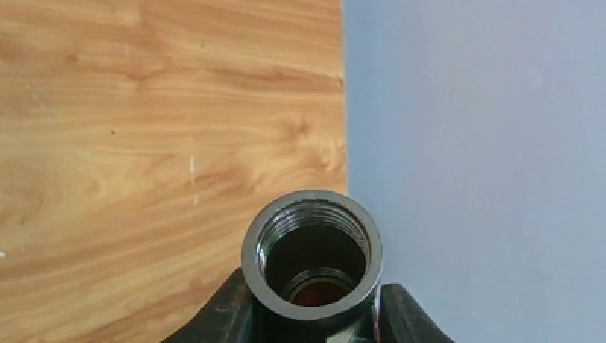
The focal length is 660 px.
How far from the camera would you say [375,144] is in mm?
882

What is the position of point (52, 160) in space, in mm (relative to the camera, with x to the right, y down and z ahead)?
(-166, -7, 441)

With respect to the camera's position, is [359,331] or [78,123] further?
[78,123]

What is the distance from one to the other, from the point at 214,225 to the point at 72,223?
0.160 m

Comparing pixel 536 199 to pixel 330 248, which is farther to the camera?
pixel 536 199

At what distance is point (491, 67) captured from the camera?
0.798m

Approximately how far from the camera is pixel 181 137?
1.810 feet

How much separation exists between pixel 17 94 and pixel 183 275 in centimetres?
20.8

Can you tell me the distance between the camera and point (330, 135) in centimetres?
78.0

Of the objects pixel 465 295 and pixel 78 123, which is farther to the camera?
pixel 465 295

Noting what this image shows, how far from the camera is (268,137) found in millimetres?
666

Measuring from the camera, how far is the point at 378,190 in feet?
2.908

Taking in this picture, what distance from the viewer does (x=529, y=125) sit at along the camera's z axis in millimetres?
780

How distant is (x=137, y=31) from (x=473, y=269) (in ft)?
1.721

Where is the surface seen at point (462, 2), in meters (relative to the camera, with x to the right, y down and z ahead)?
(0.197, -0.207, 0.810)

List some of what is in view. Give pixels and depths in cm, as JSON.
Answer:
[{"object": "short grey metal threaded fitting", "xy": [312, 202], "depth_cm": 13.0}]

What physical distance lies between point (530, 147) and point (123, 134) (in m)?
0.498

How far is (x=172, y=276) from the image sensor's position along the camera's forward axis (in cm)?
54.5
